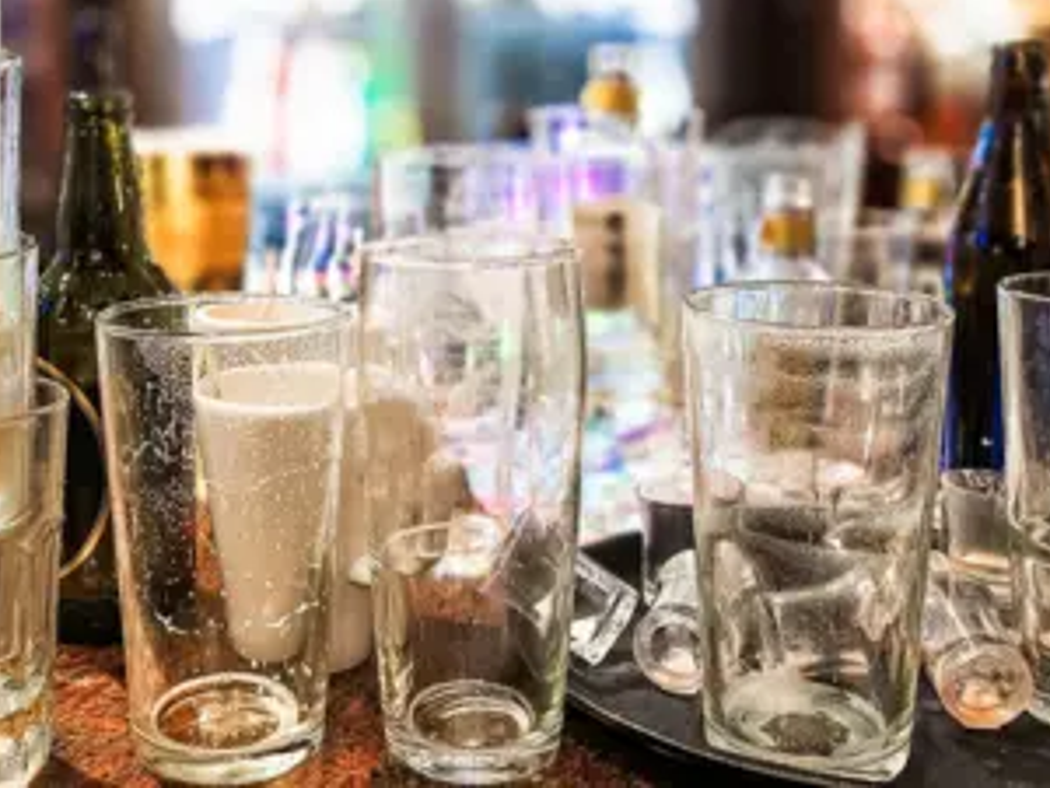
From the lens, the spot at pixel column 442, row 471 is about 33.4 in away.
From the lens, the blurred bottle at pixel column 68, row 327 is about 38.7 in away.
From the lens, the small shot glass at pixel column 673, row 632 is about 35.2 in away.
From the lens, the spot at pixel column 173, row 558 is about 33.5 in away.
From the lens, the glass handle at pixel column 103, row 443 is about 37.0 in away.
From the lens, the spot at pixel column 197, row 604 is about 33.7 in away.
